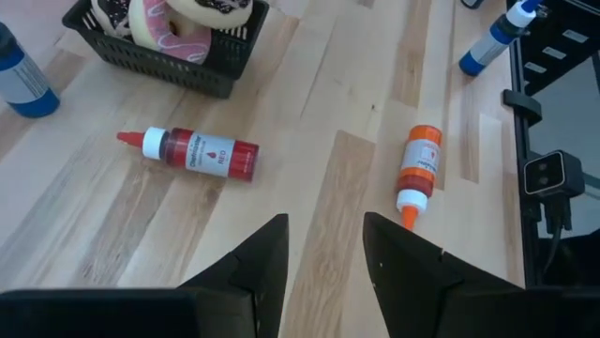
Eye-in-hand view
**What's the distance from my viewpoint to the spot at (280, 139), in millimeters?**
319

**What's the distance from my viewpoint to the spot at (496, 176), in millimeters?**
365

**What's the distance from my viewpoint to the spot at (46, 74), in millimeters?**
290

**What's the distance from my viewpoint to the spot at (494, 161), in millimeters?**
375

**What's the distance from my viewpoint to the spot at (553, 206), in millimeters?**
327

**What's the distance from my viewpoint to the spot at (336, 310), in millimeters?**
260

